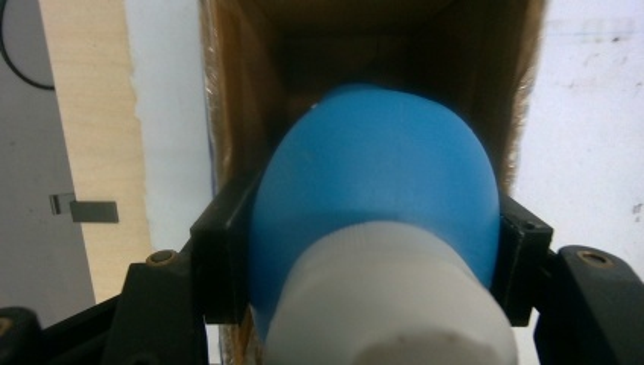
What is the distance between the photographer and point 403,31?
22.7 centimetres

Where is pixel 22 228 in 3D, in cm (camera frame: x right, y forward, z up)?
(-97.4, 106.2, -14.9)

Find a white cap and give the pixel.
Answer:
(388, 304)

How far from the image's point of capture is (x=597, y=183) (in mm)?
267

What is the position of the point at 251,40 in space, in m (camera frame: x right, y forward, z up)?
(-0.030, 0.140, 0.061)

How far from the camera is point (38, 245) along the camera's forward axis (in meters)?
1.074

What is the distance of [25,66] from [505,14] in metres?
1.276

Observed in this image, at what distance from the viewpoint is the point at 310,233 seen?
0.073 meters

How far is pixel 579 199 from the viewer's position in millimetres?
271

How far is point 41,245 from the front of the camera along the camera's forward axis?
107.3cm

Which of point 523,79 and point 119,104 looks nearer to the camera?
point 523,79

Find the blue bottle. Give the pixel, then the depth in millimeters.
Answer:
(375, 183), 72 millimeters

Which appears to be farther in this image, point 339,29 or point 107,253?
point 107,253

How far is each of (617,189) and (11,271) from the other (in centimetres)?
156.0

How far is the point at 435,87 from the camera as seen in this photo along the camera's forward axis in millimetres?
177

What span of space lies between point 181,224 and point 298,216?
25.6cm

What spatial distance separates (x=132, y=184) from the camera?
30.2cm

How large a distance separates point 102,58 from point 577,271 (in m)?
0.340

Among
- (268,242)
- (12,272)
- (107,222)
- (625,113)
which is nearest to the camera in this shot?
(268,242)
